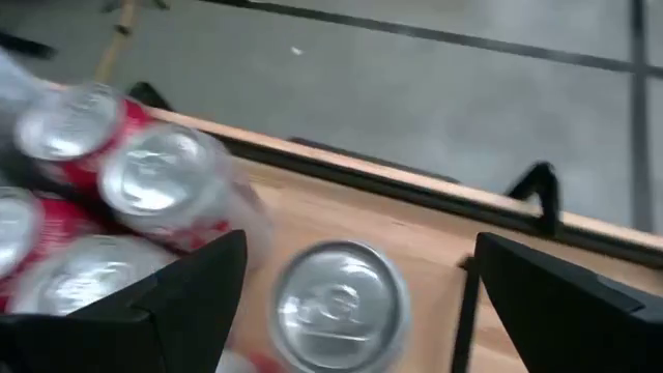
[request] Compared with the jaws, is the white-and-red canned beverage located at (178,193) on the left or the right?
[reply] left
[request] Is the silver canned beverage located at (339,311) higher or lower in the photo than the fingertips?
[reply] lower
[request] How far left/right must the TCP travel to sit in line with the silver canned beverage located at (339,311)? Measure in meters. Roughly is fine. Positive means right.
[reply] -0.01
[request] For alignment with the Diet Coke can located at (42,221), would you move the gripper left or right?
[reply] left
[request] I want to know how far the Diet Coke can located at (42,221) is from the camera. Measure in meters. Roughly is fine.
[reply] 0.16
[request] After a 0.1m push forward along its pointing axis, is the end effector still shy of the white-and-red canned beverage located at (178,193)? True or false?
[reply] false
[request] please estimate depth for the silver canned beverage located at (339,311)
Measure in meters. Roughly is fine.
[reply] 0.14
